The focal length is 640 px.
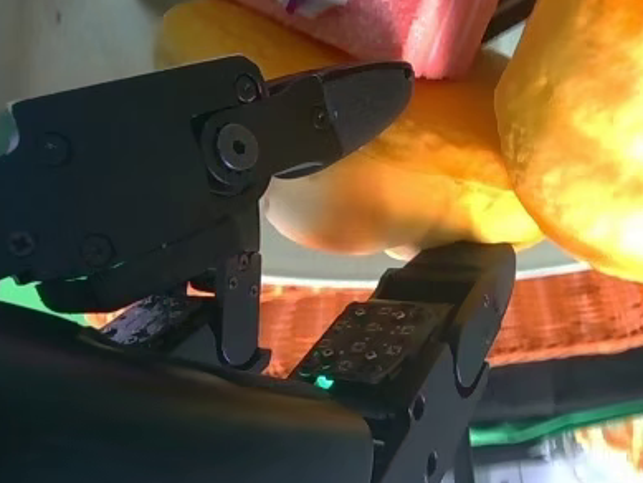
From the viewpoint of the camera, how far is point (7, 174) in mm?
92

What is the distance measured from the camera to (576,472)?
889mm

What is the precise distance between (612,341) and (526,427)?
494 millimetres

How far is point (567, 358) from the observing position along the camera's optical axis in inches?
31.42

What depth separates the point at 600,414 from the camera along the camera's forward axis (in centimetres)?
79.7

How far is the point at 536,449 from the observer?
101.3 cm

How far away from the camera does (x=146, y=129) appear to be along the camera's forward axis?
104mm

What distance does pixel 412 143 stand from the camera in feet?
0.541

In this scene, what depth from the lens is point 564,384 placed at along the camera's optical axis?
2.600ft

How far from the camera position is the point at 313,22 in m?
0.151

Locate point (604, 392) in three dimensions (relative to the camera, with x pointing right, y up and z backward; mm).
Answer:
(360, -193, -783)

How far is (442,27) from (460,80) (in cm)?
1.6

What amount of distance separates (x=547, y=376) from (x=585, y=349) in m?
0.453

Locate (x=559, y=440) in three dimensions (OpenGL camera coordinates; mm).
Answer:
(351, -295, -911)

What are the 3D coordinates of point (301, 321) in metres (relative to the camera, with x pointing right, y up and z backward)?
(-0.010, -0.045, -0.363)
